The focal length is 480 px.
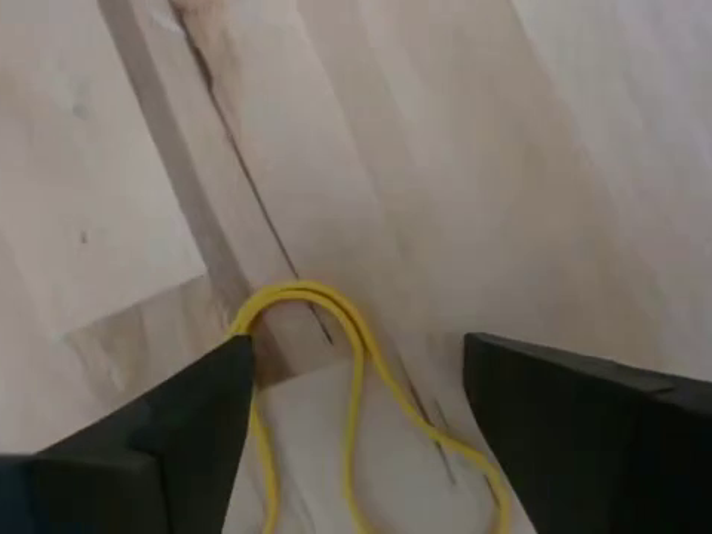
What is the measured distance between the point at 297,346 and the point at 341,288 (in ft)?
0.054

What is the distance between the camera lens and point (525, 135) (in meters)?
0.105

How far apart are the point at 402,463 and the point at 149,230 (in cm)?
7.9

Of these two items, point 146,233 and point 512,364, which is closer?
point 512,364

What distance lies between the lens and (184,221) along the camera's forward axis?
0.108 metres

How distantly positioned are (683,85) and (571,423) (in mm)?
78

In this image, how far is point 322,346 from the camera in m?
0.108

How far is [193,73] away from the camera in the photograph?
0.106m

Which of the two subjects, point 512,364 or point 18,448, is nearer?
point 512,364

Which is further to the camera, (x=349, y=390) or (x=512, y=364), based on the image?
(x=349, y=390)

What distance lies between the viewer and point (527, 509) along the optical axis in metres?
0.081

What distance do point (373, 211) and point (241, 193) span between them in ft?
0.098

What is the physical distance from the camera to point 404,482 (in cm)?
10.9

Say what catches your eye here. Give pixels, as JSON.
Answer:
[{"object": "yellow rubber band", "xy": [343, 310]}]

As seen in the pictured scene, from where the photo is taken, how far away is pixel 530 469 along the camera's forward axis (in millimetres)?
79

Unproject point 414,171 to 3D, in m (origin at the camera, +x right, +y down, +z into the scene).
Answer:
(0.012, -0.021, 0.106)

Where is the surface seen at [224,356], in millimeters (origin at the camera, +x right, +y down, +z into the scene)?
(-25, 17, 90)

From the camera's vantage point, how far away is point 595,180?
10.6cm
